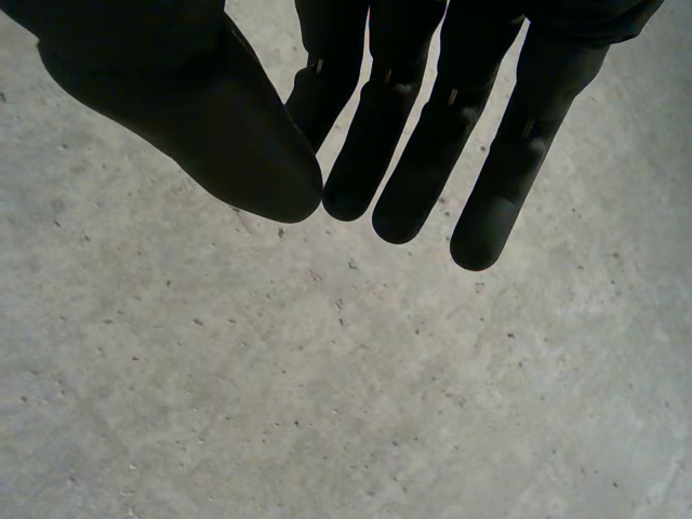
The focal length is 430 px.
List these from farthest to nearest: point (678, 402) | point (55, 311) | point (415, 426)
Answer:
point (678, 402) > point (415, 426) > point (55, 311)

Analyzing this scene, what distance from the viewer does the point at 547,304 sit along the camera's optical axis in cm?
73.8

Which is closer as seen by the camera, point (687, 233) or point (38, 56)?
point (38, 56)

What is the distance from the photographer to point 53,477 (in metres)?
0.445

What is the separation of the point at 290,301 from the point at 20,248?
305 mm

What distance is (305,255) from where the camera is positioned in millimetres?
576

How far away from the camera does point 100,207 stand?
1.586 ft

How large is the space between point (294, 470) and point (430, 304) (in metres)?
0.300

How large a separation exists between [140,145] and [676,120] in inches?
41.98

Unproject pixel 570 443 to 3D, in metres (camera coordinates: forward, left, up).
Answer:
(0.734, -0.397, -0.327)

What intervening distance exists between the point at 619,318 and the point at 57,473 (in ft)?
2.993

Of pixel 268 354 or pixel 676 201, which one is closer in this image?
pixel 268 354

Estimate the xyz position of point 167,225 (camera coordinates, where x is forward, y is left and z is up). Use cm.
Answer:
(51.0, 21.0, 3.7)

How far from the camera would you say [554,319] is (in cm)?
74.3

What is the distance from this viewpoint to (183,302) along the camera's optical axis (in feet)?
1.673

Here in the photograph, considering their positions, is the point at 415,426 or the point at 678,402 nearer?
the point at 415,426

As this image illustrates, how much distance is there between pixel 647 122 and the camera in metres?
0.878

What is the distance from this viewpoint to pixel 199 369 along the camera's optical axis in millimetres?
512

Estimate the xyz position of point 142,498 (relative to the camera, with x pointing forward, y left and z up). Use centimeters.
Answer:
(47.6, 22.6, -27.4)

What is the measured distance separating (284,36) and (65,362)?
491 millimetres

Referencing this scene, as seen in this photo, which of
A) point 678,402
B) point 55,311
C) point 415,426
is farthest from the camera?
point 678,402

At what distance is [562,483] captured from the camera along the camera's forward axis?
0.719m

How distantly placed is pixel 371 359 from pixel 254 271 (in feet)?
0.674
